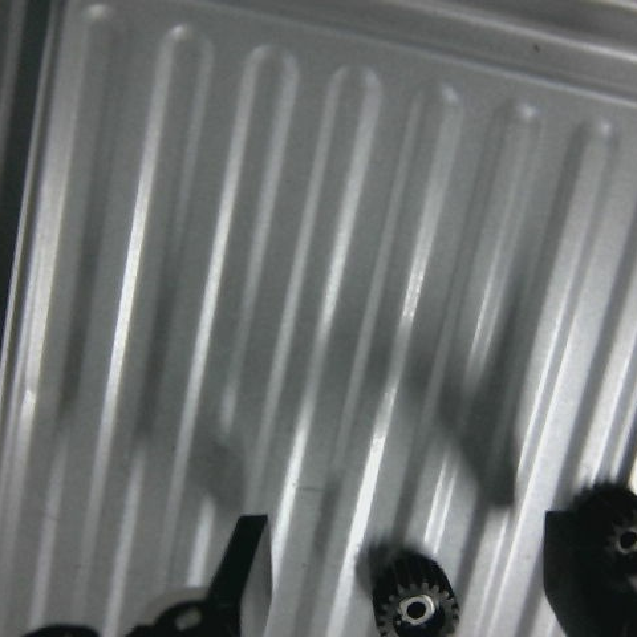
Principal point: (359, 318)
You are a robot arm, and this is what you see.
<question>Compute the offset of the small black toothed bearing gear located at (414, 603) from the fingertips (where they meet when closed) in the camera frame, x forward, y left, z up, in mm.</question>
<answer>(0, -3, -16)</answer>
